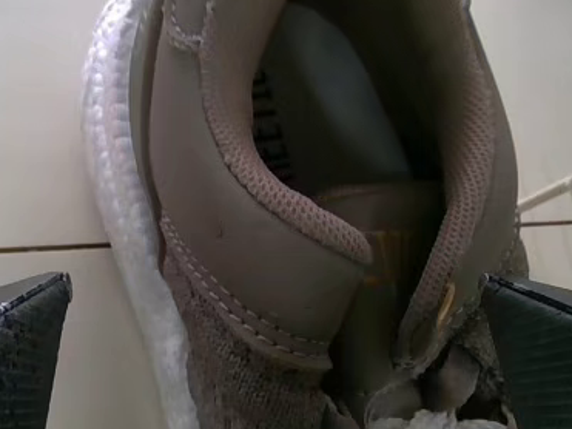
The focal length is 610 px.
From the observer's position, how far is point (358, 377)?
10.0 cm

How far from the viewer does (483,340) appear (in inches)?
4.29

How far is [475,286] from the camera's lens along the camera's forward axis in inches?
4.18

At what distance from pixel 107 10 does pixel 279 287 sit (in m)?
0.12

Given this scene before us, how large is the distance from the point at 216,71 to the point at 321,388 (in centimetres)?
5.4

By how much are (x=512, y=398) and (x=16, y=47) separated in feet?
0.56

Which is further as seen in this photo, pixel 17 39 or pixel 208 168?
pixel 17 39

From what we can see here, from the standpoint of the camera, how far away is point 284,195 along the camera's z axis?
91mm

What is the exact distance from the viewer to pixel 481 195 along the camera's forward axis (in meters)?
0.10

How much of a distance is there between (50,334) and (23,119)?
0.369ft

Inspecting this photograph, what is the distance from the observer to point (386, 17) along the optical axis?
11.4 cm

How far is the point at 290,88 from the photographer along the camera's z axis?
12.1cm

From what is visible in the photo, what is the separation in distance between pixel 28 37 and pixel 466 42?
139 millimetres

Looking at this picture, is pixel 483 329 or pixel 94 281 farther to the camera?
pixel 94 281

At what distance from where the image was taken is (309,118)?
120 mm

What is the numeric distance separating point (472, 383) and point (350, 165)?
0.04m

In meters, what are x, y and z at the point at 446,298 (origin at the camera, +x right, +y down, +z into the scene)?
(0.026, 0.014, 0.101)

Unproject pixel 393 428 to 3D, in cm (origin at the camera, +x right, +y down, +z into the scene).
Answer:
(1.8, 3.6, 10.3)

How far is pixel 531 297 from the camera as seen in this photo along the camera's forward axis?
9.1cm

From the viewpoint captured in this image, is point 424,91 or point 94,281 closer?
point 424,91

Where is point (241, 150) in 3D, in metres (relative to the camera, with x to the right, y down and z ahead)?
(-0.007, -0.010, 0.095)
